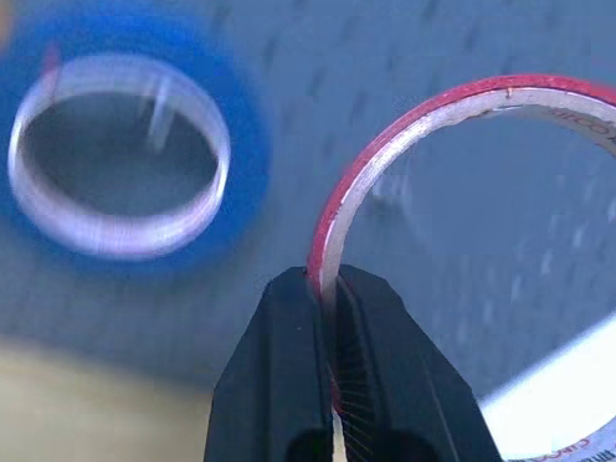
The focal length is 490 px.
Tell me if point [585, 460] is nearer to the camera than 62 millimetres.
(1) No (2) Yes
1
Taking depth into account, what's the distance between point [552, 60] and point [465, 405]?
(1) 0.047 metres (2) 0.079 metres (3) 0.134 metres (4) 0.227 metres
4
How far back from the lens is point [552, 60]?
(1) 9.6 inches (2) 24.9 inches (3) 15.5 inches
1
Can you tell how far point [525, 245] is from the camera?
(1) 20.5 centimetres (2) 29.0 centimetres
2
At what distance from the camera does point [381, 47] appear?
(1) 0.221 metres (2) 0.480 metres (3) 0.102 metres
1
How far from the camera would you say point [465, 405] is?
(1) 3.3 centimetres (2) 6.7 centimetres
2
